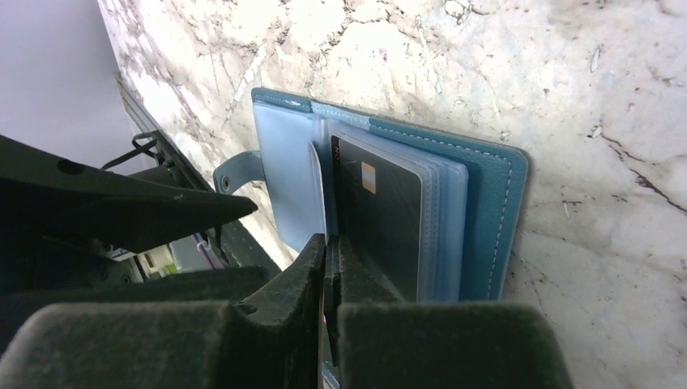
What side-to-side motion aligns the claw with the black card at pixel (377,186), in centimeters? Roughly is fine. 2 cm right
